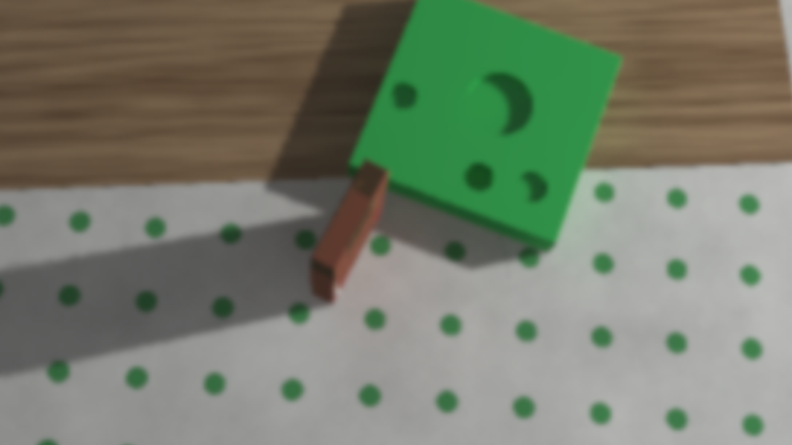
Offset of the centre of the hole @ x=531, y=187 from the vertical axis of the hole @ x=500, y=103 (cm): 6
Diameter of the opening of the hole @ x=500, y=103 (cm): 4
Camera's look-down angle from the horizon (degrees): 74
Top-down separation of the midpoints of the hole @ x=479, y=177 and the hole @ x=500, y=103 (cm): 5
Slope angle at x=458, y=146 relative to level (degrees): 0
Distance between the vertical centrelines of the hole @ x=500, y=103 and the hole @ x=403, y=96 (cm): 6
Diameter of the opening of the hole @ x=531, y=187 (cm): 2
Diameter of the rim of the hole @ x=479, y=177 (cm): 2
